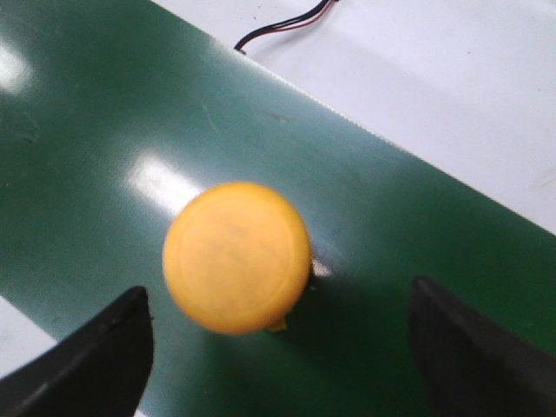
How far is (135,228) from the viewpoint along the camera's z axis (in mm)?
185

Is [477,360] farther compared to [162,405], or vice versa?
[162,405]

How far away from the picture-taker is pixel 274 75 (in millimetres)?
196

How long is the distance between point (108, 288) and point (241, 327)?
3.82 inches

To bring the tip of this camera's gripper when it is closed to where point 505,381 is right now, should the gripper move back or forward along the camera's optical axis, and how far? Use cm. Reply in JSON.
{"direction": "back", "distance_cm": 4.6}

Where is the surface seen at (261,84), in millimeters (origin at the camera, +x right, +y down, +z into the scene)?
(-7, -52, 195)

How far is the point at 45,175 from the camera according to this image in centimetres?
19.4

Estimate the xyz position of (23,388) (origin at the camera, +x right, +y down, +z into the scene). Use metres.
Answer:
(-0.040, 0.030, 0.069)

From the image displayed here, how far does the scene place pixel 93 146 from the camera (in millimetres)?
195

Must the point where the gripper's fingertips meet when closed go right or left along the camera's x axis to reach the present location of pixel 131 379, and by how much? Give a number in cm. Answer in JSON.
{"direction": "left", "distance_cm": 3.6}

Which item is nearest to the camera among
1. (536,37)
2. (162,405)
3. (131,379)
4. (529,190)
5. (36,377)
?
(36,377)

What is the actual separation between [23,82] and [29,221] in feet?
0.22

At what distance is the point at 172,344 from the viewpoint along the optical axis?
0.572 feet

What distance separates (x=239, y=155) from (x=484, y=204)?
4.11 inches

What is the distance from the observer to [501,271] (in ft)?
0.56

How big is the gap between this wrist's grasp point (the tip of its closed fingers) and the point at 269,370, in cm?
6.4

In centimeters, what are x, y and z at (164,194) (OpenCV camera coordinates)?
(-4.9, -0.2, 18.8)

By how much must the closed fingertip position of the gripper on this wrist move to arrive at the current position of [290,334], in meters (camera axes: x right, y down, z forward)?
(0.003, 0.023, 0.055)

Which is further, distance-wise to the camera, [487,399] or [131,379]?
[131,379]

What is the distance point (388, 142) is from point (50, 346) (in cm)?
21.6

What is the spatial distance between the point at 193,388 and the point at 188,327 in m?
0.02

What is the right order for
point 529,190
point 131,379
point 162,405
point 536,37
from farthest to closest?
point 536,37, point 529,190, point 162,405, point 131,379

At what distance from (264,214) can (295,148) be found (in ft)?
0.27

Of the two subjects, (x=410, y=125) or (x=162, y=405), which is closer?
(x=162, y=405)

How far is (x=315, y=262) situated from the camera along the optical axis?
178 mm

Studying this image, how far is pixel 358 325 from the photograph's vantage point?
171 millimetres

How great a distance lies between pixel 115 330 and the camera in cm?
9.1
